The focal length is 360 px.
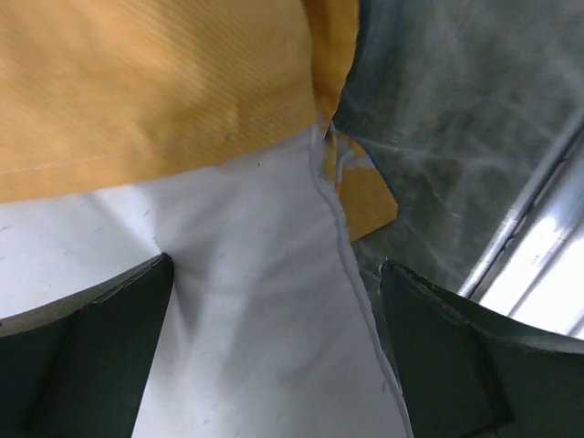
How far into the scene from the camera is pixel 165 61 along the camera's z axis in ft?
0.363

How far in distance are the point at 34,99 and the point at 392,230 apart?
0.192 metres

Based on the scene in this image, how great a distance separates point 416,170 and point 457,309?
0.452ft

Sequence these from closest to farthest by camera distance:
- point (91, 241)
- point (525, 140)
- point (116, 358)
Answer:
1. point (116, 358)
2. point (91, 241)
3. point (525, 140)

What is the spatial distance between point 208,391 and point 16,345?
98 millimetres

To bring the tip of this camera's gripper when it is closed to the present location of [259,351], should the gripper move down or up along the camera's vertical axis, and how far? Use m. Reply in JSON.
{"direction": "down", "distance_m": 0.036}

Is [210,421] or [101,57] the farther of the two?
[210,421]

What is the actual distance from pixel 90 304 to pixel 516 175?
20.3 centimetres

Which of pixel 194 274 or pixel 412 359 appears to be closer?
pixel 412 359

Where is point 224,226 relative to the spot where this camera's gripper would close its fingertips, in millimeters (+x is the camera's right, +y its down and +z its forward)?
(-21, -16, -7)

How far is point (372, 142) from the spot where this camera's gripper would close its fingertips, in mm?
113

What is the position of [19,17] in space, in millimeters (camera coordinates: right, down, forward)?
(-83, -62, 108)

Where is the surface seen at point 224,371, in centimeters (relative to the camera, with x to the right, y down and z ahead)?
(-2.7, 6.2, 14.7)

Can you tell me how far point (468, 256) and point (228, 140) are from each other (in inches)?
6.24

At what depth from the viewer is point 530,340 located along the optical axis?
66mm

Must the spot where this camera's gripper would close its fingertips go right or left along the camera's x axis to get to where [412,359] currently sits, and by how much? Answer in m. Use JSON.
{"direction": "right", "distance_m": 0.043}

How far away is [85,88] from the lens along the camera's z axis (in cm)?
11.7

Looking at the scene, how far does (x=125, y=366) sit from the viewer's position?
106 millimetres

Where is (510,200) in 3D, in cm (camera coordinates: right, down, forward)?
(12.0, -1.1, 19.3)

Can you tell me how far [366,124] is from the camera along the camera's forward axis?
220 mm

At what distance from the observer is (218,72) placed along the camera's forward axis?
0.115 meters

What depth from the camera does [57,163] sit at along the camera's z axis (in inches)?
4.97

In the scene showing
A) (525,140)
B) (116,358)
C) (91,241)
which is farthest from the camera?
(525,140)

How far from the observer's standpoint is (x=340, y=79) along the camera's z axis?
6.80 inches

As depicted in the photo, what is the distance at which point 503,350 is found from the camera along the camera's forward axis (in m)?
0.062

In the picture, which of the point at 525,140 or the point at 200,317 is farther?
the point at 525,140

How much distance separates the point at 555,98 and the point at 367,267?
0.454 ft
